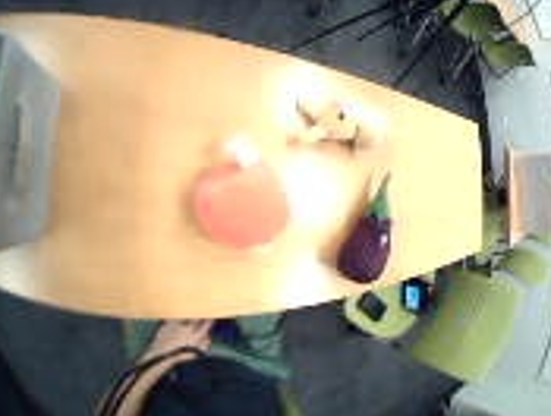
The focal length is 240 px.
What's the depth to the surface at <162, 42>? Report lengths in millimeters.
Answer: Somewhere near 303 mm.
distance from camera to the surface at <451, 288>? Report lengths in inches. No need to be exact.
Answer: It's 36 in away.
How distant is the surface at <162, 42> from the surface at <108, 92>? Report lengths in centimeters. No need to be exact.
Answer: About 11 cm, straight-line.
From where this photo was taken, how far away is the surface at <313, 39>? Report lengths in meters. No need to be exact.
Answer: 0.92 m, roughly.
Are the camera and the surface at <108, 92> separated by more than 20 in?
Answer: Nope
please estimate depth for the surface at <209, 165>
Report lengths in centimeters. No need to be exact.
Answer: The surface at <209, 165> sits about 35 cm away.
